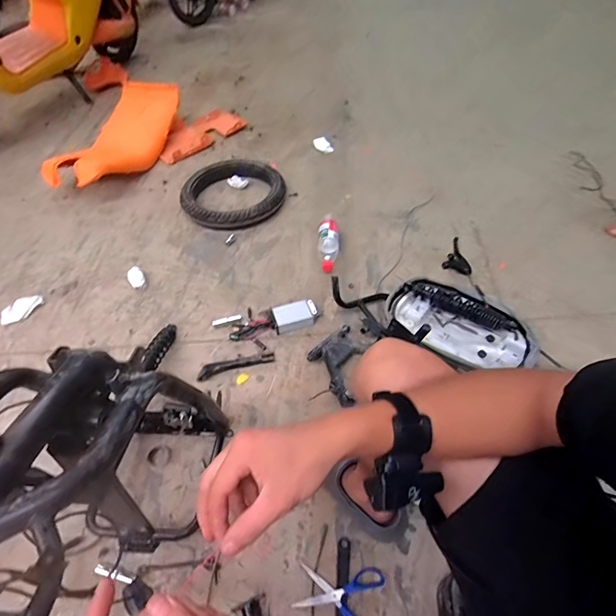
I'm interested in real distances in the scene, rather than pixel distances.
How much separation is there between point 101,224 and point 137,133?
0.371 meters

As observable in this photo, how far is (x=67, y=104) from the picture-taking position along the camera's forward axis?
187.8 cm

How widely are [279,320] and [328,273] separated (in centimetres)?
22.2

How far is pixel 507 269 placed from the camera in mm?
1104

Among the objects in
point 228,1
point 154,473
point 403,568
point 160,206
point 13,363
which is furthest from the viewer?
point 228,1

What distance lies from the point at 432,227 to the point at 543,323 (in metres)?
0.413

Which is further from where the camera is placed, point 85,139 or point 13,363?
point 85,139

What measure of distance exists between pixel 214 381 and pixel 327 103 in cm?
128.5

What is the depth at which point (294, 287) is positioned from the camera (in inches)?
44.93

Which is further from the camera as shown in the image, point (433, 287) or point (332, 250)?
point (332, 250)

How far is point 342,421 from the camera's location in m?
0.337

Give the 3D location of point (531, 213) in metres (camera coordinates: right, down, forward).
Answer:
(0.685, -0.288, 1.223)

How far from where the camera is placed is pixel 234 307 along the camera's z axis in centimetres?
108.8

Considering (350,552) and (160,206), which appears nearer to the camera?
(350,552)

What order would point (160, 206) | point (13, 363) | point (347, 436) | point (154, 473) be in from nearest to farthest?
1. point (347, 436)
2. point (154, 473)
3. point (13, 363)
4. point (160, 206)

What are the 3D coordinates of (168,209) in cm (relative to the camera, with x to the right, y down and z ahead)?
(-48.8, -34.1, 135.0)

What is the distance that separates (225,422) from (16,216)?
109.0 centimetres

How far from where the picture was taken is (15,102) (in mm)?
1724

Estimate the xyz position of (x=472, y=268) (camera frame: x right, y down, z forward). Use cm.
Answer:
(46.2, -11.2, 111.3)

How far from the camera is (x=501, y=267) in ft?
3.608

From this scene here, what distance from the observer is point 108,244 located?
1243 mm

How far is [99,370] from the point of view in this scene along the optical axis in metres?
0.502

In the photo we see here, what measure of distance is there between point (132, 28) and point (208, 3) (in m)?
0.500
